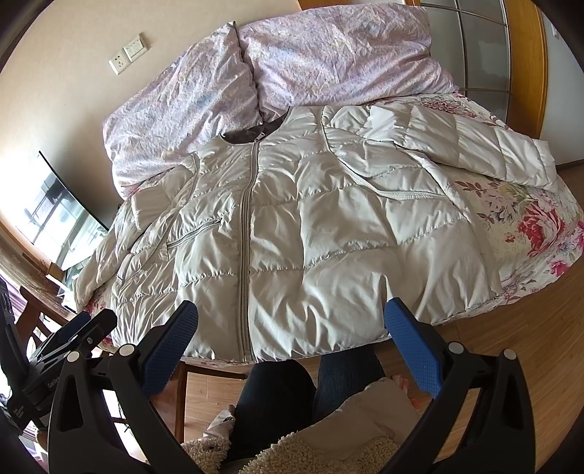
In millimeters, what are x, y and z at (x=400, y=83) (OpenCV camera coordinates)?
(289, -416, 440)

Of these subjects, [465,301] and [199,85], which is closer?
[465,301]

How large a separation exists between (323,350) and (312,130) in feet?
1.325

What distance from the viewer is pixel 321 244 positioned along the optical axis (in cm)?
24.9

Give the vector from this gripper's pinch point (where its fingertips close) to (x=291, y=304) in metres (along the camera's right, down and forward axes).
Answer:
(-0.001, 0.025, 0.081)

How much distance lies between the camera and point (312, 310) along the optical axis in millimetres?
199

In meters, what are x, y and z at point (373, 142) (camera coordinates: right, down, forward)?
(0.135, -0.162, 0.329)

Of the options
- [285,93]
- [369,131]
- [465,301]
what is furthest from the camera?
[285,93]

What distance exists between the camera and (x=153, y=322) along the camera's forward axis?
0.244m

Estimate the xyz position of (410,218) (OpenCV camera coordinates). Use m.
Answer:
(0.134, -0.025, 0.230)

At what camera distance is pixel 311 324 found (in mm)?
191

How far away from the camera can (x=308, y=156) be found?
35.2 centimetres

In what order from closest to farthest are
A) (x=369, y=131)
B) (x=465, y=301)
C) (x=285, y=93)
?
(x=465, y=301) < (x=369, y=131) < (x=285, y=93)

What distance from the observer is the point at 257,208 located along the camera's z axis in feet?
1.030

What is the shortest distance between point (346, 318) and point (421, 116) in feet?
1.299

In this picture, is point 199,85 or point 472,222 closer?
point 472,222

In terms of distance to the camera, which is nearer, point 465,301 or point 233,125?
point 465,301

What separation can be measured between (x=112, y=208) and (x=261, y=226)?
1110mm

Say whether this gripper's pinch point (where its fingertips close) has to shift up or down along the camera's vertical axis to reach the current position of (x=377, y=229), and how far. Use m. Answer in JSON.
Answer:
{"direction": "up", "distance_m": 0.048}

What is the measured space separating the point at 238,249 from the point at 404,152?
0.920 ft

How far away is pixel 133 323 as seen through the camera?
0.832ft

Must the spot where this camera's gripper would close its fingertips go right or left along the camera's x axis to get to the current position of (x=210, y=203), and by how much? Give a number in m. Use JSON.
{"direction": "left", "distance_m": 0.131}

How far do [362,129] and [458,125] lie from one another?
201 millimetres

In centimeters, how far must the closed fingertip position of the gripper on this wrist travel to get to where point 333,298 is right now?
7.7

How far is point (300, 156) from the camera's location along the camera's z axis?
1.183ft

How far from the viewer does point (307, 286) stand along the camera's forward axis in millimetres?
219

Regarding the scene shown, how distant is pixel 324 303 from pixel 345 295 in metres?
0.021
